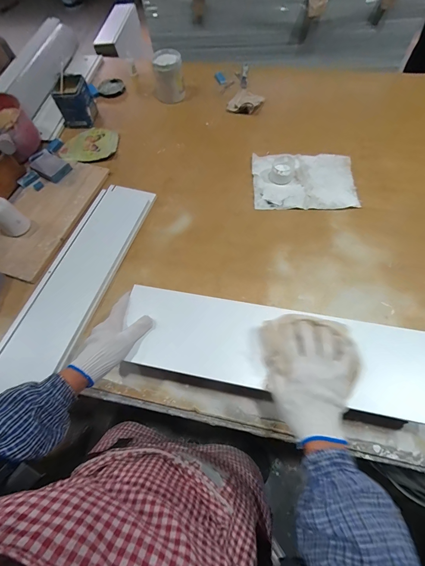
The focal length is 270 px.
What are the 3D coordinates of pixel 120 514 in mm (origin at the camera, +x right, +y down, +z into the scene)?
(-80, 200, 232)

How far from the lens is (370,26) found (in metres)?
1.233

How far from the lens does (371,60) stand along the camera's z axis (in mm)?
1317

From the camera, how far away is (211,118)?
911mm

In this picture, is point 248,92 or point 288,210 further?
point 248,92

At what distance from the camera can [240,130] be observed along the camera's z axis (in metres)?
0.881

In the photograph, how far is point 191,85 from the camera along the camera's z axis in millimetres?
954

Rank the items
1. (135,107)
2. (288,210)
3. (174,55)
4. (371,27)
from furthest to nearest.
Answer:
(371,27) → (135,107) → (174,55) → (288,210)

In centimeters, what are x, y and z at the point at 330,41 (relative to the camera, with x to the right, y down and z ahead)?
(56.8, -116.2, 129.4)

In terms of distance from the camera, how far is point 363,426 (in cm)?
47.9

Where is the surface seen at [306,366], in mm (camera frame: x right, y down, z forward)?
(141, 126, 404)

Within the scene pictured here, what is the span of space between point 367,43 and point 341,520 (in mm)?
1809

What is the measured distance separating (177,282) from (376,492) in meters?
0.495

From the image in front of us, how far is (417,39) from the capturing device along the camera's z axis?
67.14 inches

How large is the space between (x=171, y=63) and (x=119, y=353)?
0.915 meters

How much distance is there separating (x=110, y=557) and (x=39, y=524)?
59 mm

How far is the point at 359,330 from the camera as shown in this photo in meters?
0.468

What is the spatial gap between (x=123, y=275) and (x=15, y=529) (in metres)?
0.510

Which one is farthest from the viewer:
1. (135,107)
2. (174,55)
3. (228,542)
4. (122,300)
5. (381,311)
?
(135,107)

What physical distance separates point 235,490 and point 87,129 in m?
1.107

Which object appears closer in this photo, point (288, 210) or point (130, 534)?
point (130, 534)

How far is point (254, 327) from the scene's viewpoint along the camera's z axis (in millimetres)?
472
